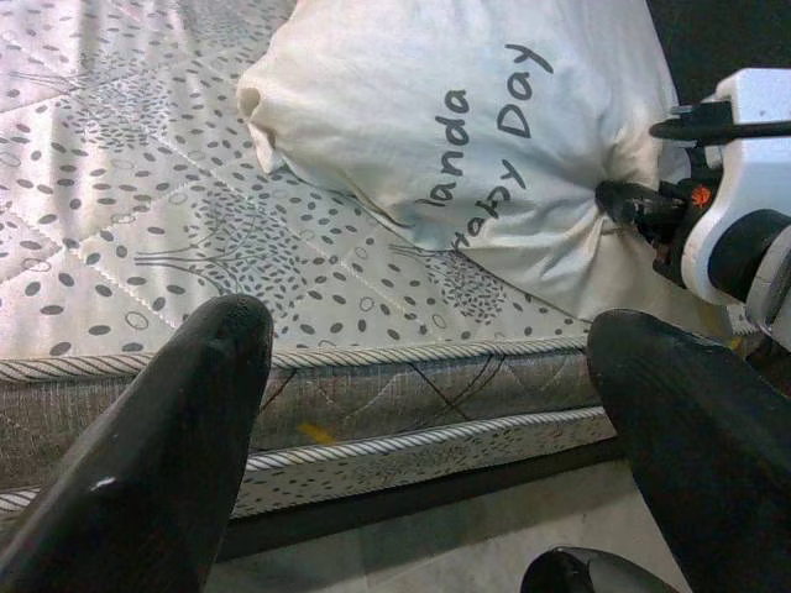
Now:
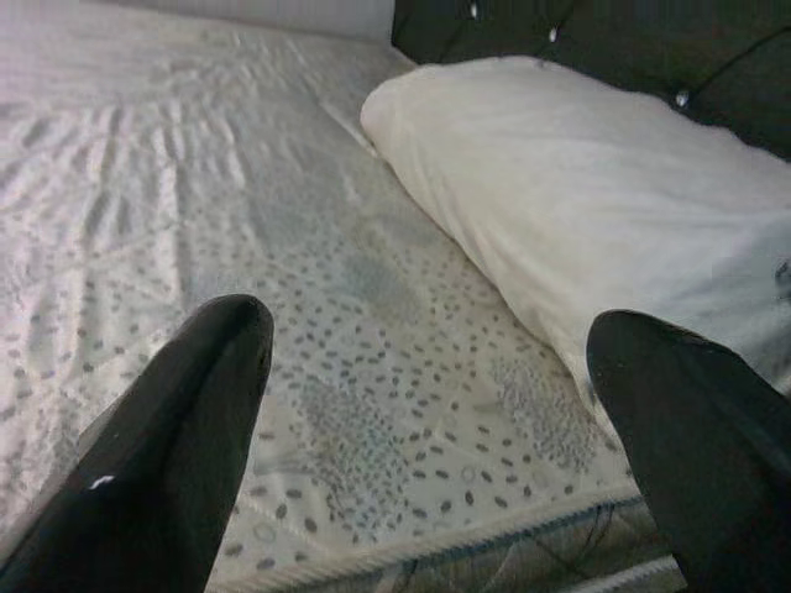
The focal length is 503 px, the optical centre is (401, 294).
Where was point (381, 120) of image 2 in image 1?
out of view
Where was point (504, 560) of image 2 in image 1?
[386, 385]
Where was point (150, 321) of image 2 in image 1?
[35, 89]
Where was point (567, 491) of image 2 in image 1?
[464, 336]
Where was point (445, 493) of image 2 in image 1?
[338, 316]
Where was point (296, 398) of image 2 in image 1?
[197, 201]
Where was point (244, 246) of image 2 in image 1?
[167, 35]
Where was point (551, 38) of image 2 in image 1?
out of view
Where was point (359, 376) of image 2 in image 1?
[272, 193]
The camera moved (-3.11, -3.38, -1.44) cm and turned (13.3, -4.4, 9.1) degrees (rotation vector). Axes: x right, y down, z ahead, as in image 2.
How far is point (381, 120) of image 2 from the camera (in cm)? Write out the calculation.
In image 1: out of view, so can't triangulate
Depth ≈ 68.1 cm
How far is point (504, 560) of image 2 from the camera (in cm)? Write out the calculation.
In image 1: (386, 385)
Lens distortion: small
Without the rotation = (386, 385) rotated by (-13.3, 4.4, -9.1) degrees = (450, 511)
Shift in x = 450 − 504 = -54 px
Pixels from centre = 450 − 401 = 49 px
Depth = (focal length × move right − pixels from centre × move ahead) ÷ shift = (503 × (-3.11) − 49 × (-1.44)) ÷ (-54) = (-1564.33 − (-70.56)) ÷ (-54) = -1493.77 ÷ (-54) = 27.7 cm
